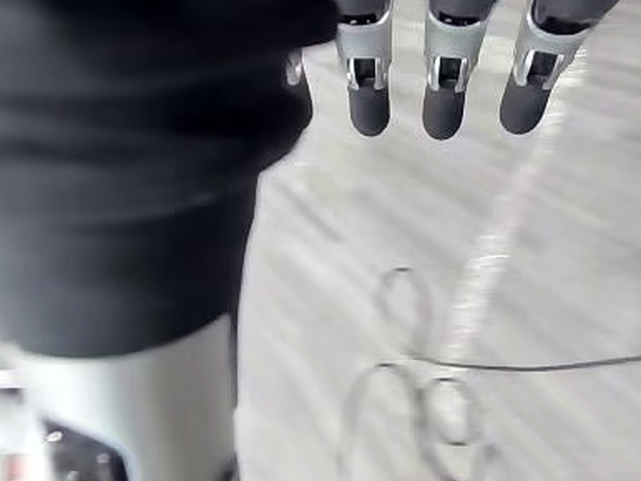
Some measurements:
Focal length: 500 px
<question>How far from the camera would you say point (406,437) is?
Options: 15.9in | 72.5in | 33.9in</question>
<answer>33.9in</answer>
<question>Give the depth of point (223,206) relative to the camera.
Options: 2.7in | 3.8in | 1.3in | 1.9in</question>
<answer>2.7in</answer>
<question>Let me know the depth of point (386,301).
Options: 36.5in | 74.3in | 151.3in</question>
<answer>36.5in</answer>
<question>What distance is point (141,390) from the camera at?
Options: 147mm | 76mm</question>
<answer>76mm</answer>
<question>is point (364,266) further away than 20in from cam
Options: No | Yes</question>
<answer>Yes</answer>
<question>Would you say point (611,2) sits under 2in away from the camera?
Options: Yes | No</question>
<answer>No</answer>
